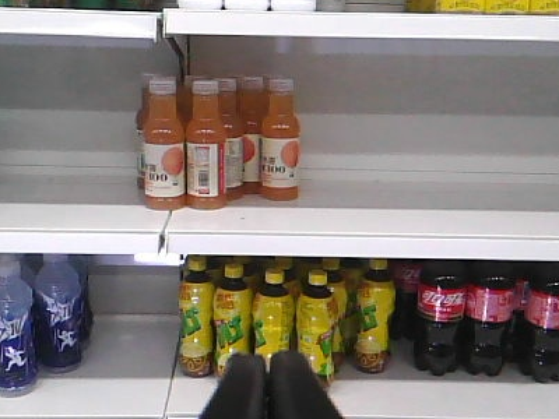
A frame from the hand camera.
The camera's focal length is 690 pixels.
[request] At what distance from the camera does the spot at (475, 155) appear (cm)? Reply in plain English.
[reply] From where the picture was taken, the spot at (475, 155) is about 130.3 cm away.
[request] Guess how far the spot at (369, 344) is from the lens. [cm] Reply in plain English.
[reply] In this image, the depth of the spot at (369, 344) is roughly 117.0 cm.
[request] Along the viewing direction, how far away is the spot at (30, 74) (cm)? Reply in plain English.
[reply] The estimated depth of the spot at (30, 74) from the camera is 123.6 cm.
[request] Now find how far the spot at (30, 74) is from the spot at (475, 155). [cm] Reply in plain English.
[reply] In the real scene, the spot at (475, 155) and the spot at (30, 74) are separated by 82.3 cm, point to point.
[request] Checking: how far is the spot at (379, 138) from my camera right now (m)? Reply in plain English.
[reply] Relative to the camera, the spot at (379, 138) sits at a depth of 1.293 m.
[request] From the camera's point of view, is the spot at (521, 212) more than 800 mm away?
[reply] Yes.
